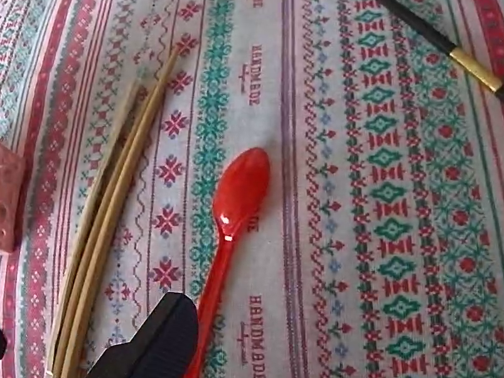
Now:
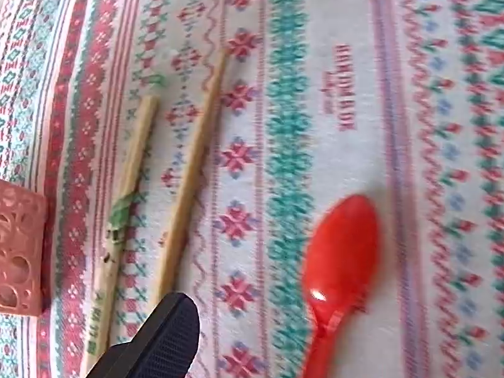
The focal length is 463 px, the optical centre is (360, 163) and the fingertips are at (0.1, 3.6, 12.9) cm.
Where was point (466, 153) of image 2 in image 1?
[337, 119]
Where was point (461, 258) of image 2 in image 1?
[328, 191]
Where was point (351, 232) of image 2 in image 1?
[250, 173]
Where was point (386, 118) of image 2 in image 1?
[283, 95]
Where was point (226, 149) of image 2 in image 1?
[167, 119]
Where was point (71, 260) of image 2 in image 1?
[42, 206]
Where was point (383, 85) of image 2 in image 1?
[283, 73]
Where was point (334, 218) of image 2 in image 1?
[239, 164]
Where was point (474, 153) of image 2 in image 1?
[343, 119]
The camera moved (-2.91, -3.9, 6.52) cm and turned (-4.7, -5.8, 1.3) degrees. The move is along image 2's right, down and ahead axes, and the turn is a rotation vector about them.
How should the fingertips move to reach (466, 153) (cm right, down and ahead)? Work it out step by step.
In image 1: (337, 119)
Lens distortion: small
With the camera's turn undone = (337, 119) rotated by (4.7, 5.8, -1.3) degrees = (382, 80)
Shift in x = 382 - 466 = -84 px
Pixels from centre = 382 - 360 = 22 px
Depth = (focal length * move right - pixels from centre * move ahead) / shift = (463 * (-2.91) - 22 * 6.52) / (-84) = (-1347.33 - 143.44) / (-84) = -1490.77 / (-84) = 17.7 cm
Right of the camera = (x - centre x) * depth / focal length = (466 - 360) * 17.7 / 463 = 4.1 cm
Down from the camera = (y - centre y) * depth / focal length = (153 - 163) * 17.7 / 463 = -0.4 cm
From the fingertips = (right, down, depth) - fingertips = (4.1, -0.4, 17.7) - (0.1, 3.6, 12.9) = (4.0, -4.0, 4.8) cm
Would the fingertips close on that exact spot? no
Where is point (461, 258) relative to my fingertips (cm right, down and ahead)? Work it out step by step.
In image 1: (328, 191)
Lens distortion: small
With the camera's turn undone = (328, 191) rotated by (4.7, 5.8, -1.3) degrees = (375, 153)
Shift in y = 153 - 258 = -105 px
Pixels from centre = 153 - 163 = -10 px
Depth = (focal length * move down - pixels from centre * move ahead) / shift = (463 * (-3.9) - (-10) * 6.52) / (-105) = (-1805.7 - (-65.2)) / (-105) = -1740.5 / (-105) = 16.6 cm
Right of the camera ≈ 3.8 cm
Down from the camera ≈ 3.5 cm
From the fingertips = (right, down, depth) - fingertips = (3.8, 3.5, 16.6) - (0.1, 3.6, 12.9) = (3.7, -0.1, 3.7) cm
Would the fingertips close on that exact spot? no
